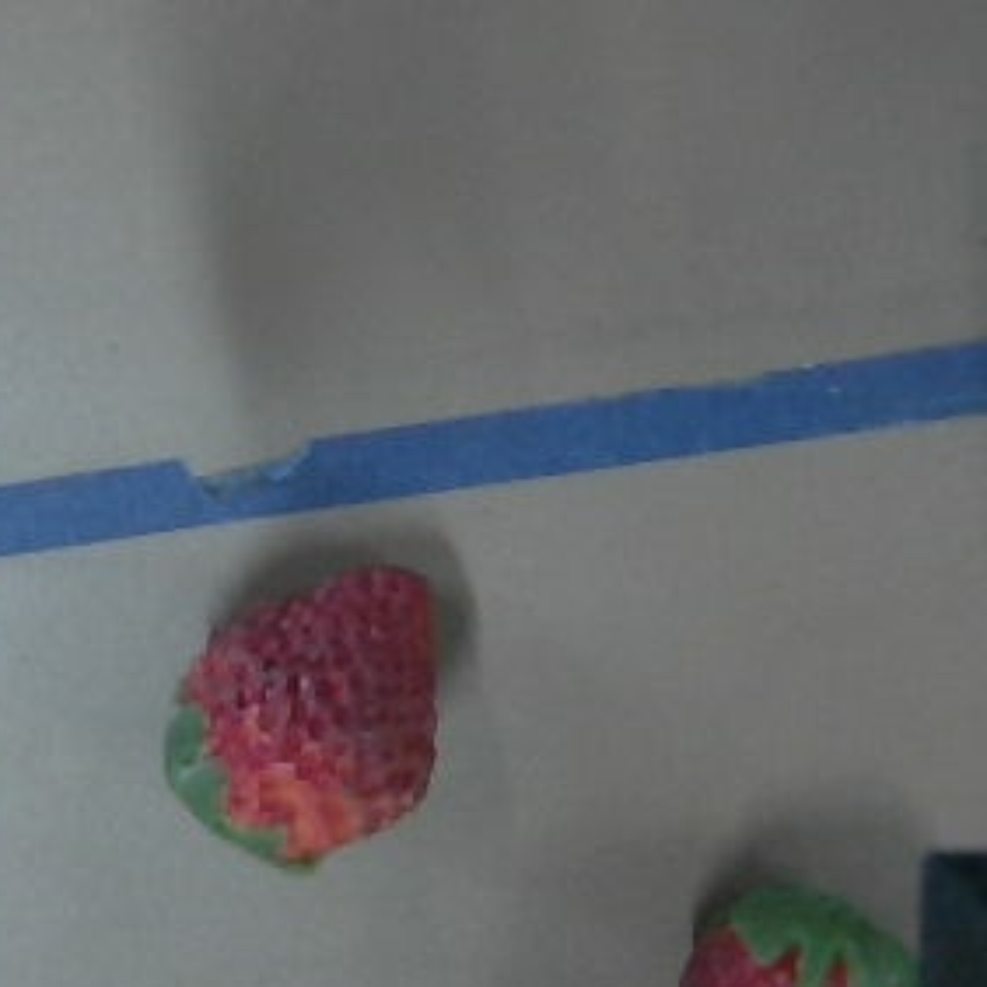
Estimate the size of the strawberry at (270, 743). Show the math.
Physical span: about 3.5 cm
Edge pixels: (180, 791), (435, 659)
Span in the image = sqrt((435 - 180)^2 + (791 - 659)^2) = 287 px
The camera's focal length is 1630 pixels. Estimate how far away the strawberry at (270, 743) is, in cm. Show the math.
Depth = focal length * physical span / span in the image = 1630 * 3.5 / 287 = 19.9 cm
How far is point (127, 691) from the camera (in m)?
0.22
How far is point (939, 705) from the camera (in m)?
0.22
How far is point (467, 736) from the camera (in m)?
0.22
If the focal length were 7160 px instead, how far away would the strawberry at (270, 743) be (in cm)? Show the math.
Depth = focal length * physical span / span in the image = 7160 * 3.5 / 287 = 87.3 cm
